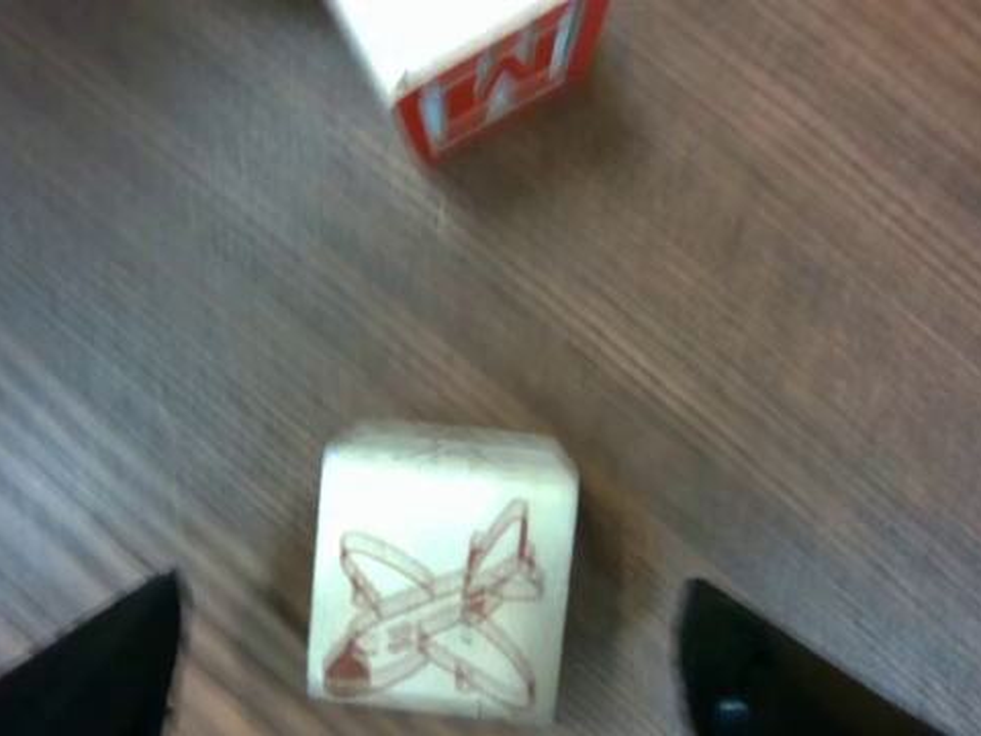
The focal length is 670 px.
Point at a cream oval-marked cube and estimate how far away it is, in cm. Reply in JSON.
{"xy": [448, 501], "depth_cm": 7.7}
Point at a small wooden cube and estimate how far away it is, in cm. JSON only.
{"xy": [466, 58], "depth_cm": 7.6}
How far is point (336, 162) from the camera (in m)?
0.106
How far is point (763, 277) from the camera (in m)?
0.101
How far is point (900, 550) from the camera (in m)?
0.100
